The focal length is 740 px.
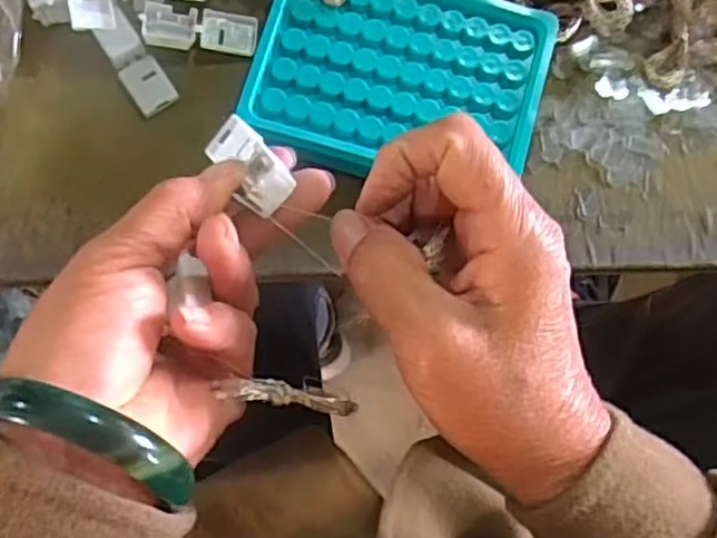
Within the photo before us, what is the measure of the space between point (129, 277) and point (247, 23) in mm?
186

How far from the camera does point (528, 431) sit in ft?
0.77

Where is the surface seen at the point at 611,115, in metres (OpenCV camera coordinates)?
(0.125, -0.076, 0.365)

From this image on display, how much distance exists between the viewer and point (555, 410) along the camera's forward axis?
0.23 m

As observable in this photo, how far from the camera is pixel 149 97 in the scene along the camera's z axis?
0.35 m

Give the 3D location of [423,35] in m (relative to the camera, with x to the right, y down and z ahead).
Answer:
(0.030, -0.109, 0.342)

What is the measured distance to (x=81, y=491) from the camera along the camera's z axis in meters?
0.20

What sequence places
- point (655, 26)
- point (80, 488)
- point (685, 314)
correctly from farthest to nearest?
point (685, 314) → point (655, 26) → point (80, 488)

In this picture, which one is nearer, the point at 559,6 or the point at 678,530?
the point at 678,530

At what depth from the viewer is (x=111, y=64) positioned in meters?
0.35

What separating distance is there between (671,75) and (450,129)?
0.642 feet

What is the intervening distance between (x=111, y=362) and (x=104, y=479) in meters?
0.03

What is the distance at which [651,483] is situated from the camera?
240 mm

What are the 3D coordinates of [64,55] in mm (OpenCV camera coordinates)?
(-143, -103, 352)

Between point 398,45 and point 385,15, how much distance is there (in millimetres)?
16

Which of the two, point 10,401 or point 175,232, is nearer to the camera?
point 10,401

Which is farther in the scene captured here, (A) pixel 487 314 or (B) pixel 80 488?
(A) pixel 487 314

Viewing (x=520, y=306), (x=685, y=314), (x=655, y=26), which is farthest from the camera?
(x=685, y=314)

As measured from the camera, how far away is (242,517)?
0.45 metres

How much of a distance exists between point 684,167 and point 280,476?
291mm

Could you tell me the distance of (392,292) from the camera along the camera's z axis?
0.759ft

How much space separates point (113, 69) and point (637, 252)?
0.876ft

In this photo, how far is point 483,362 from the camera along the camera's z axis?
8.91 inches
